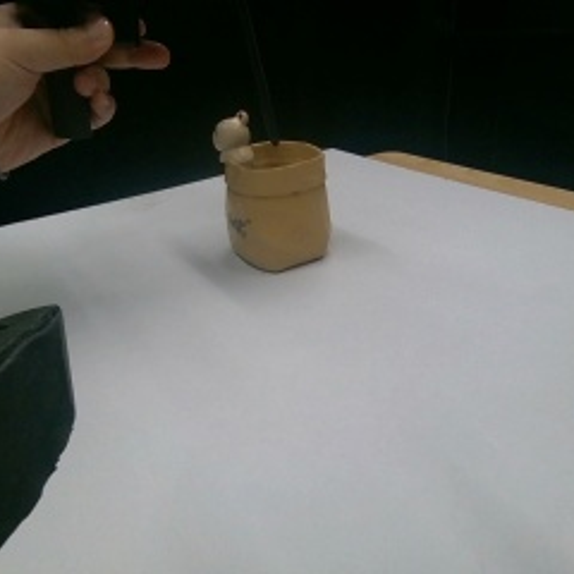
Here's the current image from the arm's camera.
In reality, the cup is 0.070 m wide.
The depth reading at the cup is 0.352 m.
